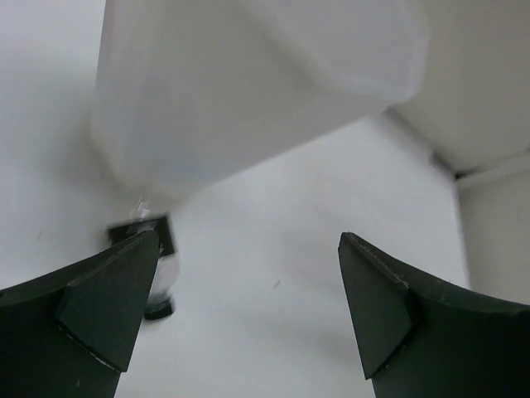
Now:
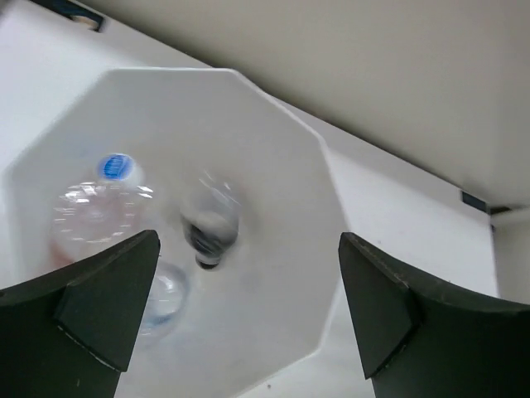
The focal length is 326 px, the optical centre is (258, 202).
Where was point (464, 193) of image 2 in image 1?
[434, 154]
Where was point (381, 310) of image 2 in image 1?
on the gripper
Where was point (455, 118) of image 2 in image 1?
[441, 60]
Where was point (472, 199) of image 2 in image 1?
[441, 160]
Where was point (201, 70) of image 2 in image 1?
out of view
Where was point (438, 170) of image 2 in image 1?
[416, 125]
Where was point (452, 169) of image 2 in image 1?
[428, 124]
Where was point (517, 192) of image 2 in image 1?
[480, 153]
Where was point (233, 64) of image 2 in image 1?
out of view
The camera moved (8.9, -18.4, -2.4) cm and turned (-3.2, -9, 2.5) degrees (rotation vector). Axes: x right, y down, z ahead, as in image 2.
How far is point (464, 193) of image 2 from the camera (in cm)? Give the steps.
Same point in image 1: (434, 154)
Lens distortion: small
Corrected for the turn = (434, 154) rotated by (3.2, 9, -2.5) degrees = (506, 119)
Parallax in y = 119 − 193 = -74 px
Pixels from centre = 119 − 202 = -83 px
Depth = (focal length × move down − pixels from centre × move ahead) / parallax = (326 × (-18.4) − (-83) × (-2.4)) / (-74) = (-5998.4 − 199.2) / (-74) = -6197.6 / (-74) = 83.8 cm
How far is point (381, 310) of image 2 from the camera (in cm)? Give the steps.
Same point in image 1: it moves with the camera, so can't triangulate
Estimated depth ≈ 9.7 cm
